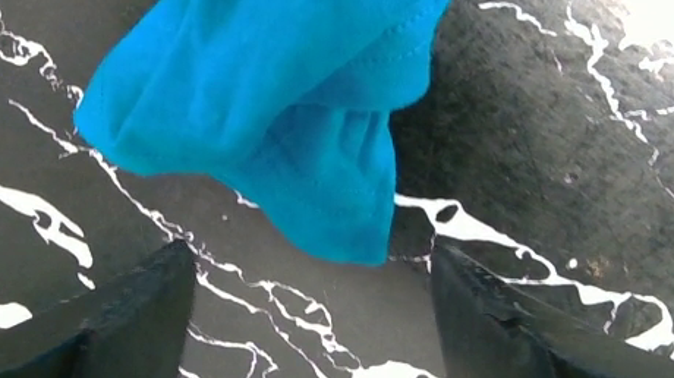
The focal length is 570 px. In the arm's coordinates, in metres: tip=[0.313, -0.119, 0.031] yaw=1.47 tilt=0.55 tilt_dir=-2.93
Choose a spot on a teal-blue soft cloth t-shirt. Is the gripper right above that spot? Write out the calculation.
Teal-blue soft cloth t-shirt: pixel (263, 79)
Going straight down, the gripper lands at: (317, 250)
Error right in the picture ≈ -0.006 m
Error up in the picture ≈ 0.050 m
Picture right, in the arm's axes = (cos(yaw), sin(yaw)) = (cos(1.47), sin(1.47)) = (0.101, 0.995)
Picture up, in the arm's axes = (-sin(yaw), cos(yaw)) = (-0.995, 0.101)
Move = error right × picture right + error up × picture up = -0.006 × (0.101, 0.995) + 0.050 × (-0.995, 0.101) = (-0.050, -0.001) m
New position = tip + move = (0.313, -0.119) + (-0.050, -0.001) = (0.263, -0.120) m
Distance to move = √((-0.050)² + (-0.001)²) = 0.050 m
Lined up (within 0.02 m)? 0.050 ≥ 0.02, so no
